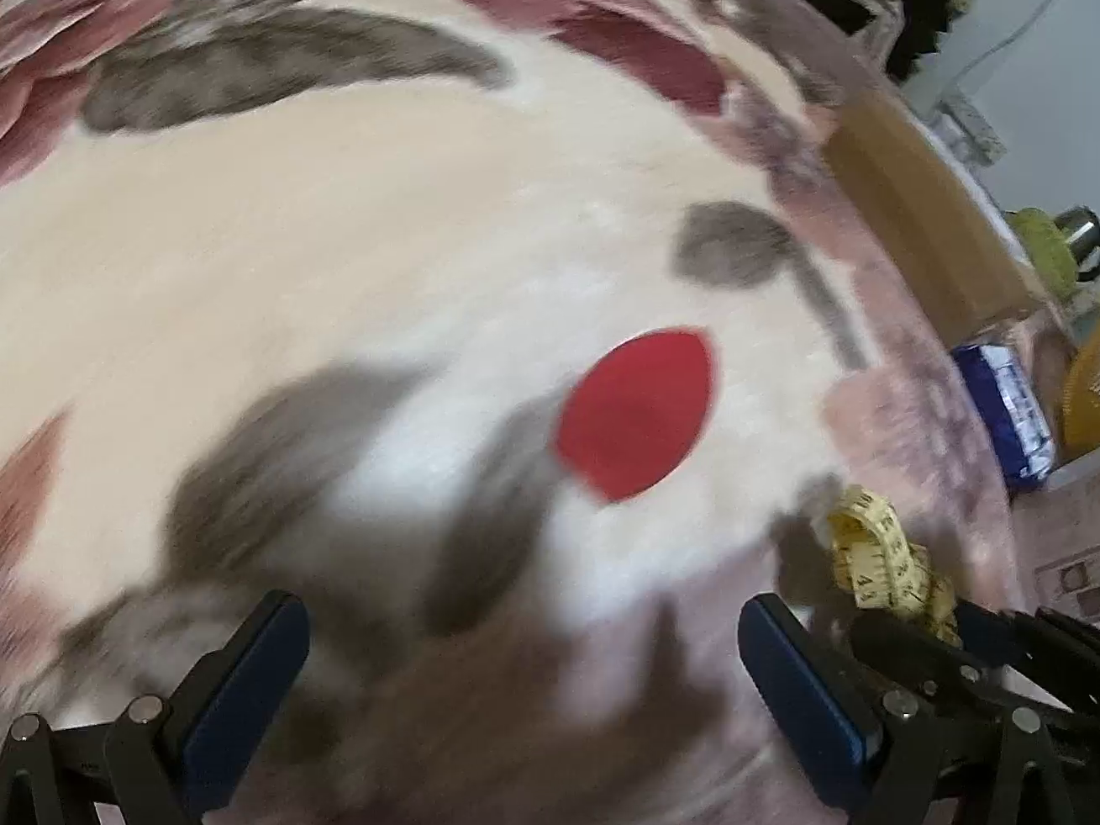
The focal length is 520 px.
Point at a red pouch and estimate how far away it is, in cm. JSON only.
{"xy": [635, 415], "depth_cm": 13.9}
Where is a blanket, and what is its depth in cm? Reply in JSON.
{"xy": [278, 268], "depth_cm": 15.2}
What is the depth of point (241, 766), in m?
0.071
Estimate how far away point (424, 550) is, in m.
0.134
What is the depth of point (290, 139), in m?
0.178
